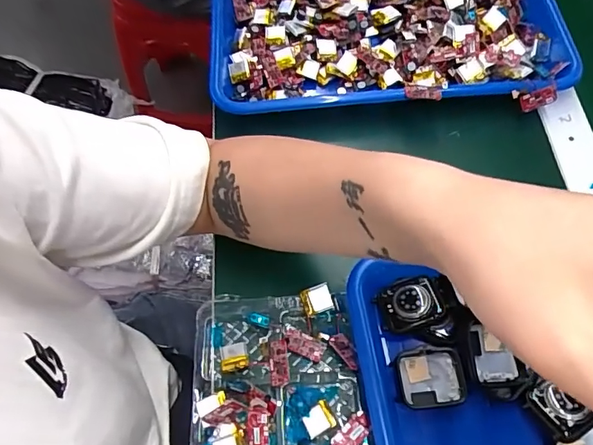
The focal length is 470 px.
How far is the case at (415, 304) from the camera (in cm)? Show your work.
Edges: (380, 317), (440, 297)
True span ≈ 4.3 cm
Apparent span = sqrt((440 - 380)^2 + (317 - 297)^2) = 63 px
Distance from the camera = focal length * true span / apparent span = 470 * 4.3 / 63 = 32.1 cm
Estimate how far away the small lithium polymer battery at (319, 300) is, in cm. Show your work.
Edges: (302, 305), (331, 294)
True span ≈ 2.2 cm
Apparent span = sqrt((331 - 302)^2 + (305 - 294)^2) = 31 px
Distance from the camera = focal length * true span / apparent span = 470 * 2.2 / 31 = 33.4 cm
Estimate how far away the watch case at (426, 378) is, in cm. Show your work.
Edges: (397, 378), (464, 378)
True span ≈ 4.4 cm
Apparent span = 464 - 397 = 67 px
Distance from the camera = focal length * true span / apparent span = 470 * 4.4 / 67 = 30.9 cm
